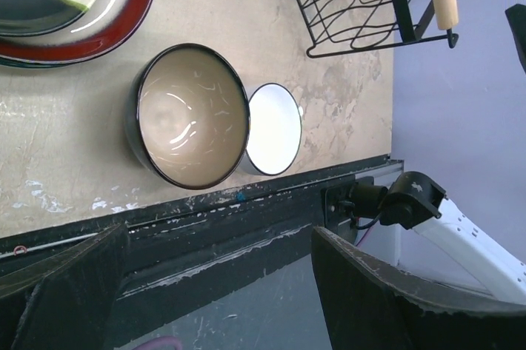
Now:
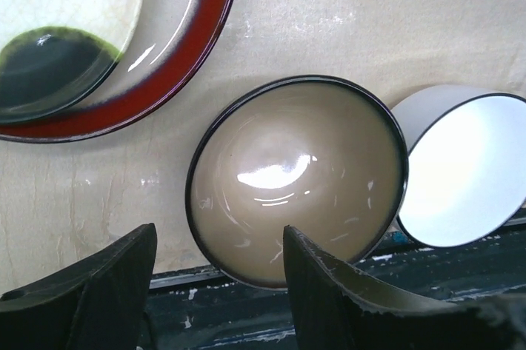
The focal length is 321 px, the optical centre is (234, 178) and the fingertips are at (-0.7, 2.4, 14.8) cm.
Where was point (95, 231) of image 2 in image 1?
[13, 176]
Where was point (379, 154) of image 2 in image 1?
[233, 104]
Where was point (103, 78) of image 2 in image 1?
[69, 22]
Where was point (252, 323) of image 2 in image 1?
[153, 272]
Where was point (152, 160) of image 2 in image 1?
[75, 111]
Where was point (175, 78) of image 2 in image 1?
[115, 38]
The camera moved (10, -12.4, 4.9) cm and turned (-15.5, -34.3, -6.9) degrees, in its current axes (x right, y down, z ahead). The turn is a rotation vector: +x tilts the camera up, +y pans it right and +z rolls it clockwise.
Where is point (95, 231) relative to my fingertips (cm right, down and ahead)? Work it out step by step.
Same point in image 1: (13, 176)
Lens distortion: small
Without the rotation = (13, 176) rotated by (15.5, 34.3, 6.9) degrees = (236, 81)
Shift in y = 81 - 231 = -150 px
Pixels from centre = 81 - 178 = -97 px
Depth = (focal length × move down - pixels from centre × move ahead) / shift = (321 × (-12.4) - (-97) × 4.9) / (-150) = (-3980.4 - (-475.3)) / (-150) = -3505.1 / (-150) = 23.4 cm
Right of the camera = (x - centre x) × depth / focal length = (95 - 234) × 23.4 / 321 = -10.1 cm
Down from the camera = (y - centre y) × depth / focal length = (231 - 178) × 23.4 / 321 = 3.9 cm
Offset = (right, down, depth) - fingertips = (-10.1, 3.9, 23.4) - (-0.7, 2.4, 14.8) = (-9.4, 1.5, 8.6) cm
Between the fingers? no
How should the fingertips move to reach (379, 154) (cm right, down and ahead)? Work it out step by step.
Same point in image 1: (233, 104)
Lens distortion: small
Without the rotation = (233, 104) rotated by (15.5, 34.3, 6.9) degrees = (488, -15)
Shift in y = -15 - 154 = -169 px
Pixels from centre = -15 - 178 = -193 px
Depth = (focal length × move down - pixels from centre × move ahead) / shift = (321 × (-12.4) - (-193) × 4.9) / (-169) = (-3980.4 - (-945.7)) / (-169) = -3034.7 / (-169) = 18.0 cm
Right of the camera = (x - centre x) × depth / focal length = (379 - 234) × 18.0 / 321 = 8.1 cm
Down from the camera = (y - centre y) × depth / focal length = (154 - 178) × 18.0 / 321 = -1.3 cm
Offset = (right, down, depth) - fingertips = (8.1, -1.3, 18.0) - (-0.7, 2.4, 14.8) = (8.8, -3.7, 3.2) cm
Between the fingers? no
